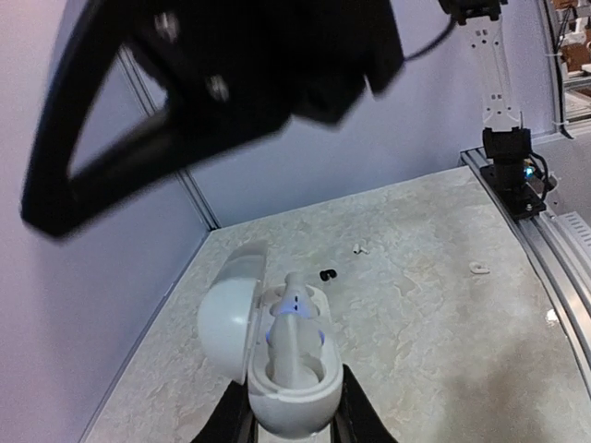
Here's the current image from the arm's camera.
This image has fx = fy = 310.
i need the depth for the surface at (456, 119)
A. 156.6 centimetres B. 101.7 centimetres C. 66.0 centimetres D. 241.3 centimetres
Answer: C. 66.0 centimetres
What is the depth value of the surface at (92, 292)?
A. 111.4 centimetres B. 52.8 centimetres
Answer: B. 52.8 centimetres
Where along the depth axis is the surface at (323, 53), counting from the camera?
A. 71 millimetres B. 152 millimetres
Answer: A. 71 millimetres
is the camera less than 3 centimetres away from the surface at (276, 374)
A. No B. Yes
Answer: A. No
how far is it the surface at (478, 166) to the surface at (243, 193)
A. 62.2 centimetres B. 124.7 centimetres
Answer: A. 62.2 centimetres
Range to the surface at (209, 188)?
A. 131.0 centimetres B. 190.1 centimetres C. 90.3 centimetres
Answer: C. 90.3 centimetres
